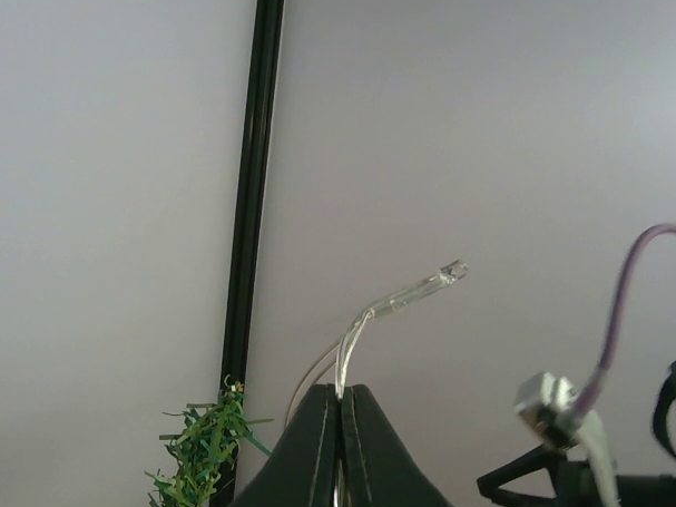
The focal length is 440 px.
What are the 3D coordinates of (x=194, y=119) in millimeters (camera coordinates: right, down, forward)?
(-180, -168, 544)

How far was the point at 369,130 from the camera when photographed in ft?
2.051

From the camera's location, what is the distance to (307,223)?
2.174ft

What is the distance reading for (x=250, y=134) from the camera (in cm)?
65.9

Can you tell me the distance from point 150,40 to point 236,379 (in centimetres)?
48.5

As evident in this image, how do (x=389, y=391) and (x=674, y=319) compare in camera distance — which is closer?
(x=674, y=319)

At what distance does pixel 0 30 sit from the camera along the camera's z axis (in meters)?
0.317

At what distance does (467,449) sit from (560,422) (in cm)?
37.0

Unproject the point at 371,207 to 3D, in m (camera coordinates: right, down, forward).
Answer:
(0.048, -0.066, 0.630)

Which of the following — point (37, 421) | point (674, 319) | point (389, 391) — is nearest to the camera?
point (37, 421)

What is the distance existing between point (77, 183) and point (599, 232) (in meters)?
0.583

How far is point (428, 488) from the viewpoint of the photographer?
5.6 cm

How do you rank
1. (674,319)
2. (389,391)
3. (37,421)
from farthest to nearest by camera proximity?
(389,391) → (674,319) → (37,421)

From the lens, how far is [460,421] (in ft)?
1.985

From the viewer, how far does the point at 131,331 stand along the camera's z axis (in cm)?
48.7

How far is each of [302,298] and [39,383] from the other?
361 mm

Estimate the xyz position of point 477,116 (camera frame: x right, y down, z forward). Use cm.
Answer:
(18.5, -18.2, 57.8)

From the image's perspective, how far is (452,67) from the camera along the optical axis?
1.919 ft

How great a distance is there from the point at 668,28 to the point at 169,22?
22.55 inches

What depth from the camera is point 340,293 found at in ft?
2.139

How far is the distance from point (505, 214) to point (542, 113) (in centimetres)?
13.5

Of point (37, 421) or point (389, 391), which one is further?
point (389, 391)

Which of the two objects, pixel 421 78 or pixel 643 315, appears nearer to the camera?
pixel 643 315
